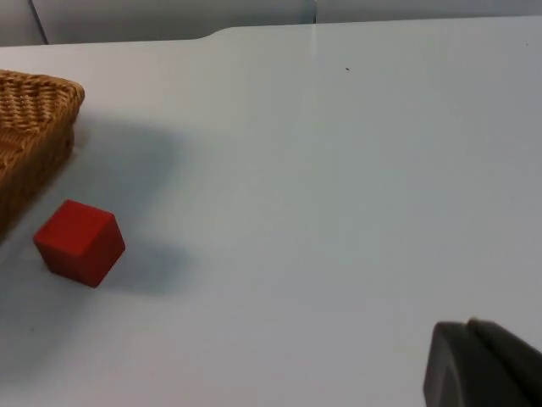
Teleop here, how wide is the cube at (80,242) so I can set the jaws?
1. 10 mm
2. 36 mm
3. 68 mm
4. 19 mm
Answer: 3
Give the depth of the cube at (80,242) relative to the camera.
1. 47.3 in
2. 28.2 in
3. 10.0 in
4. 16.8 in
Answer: 4
